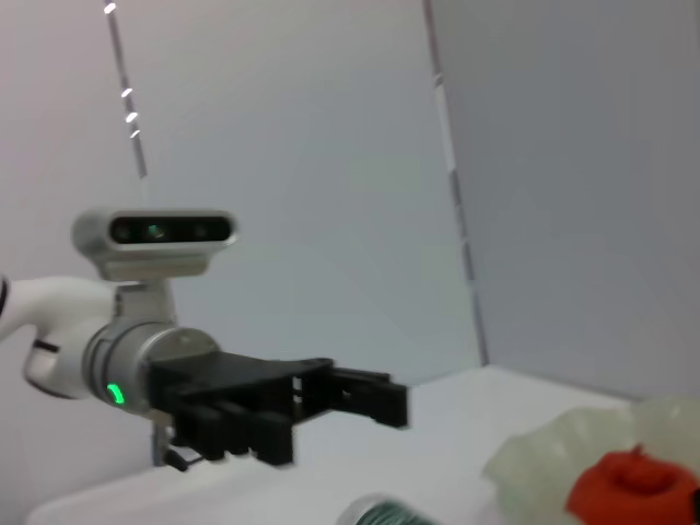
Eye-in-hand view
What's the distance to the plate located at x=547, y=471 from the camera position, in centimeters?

Its depth is about 48.8 centimeters.

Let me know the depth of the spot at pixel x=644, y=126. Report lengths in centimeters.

Looks like 61.7 centimeters.

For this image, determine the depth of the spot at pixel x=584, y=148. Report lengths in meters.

Close to 0.692 meters.

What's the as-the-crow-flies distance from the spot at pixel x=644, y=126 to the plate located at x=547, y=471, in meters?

The distance is about 0.332 meters.

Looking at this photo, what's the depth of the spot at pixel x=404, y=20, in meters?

The camera is 0.902 meters from the spot at pixel x=404, y=20.

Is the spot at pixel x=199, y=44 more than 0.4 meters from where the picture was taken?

Yes.

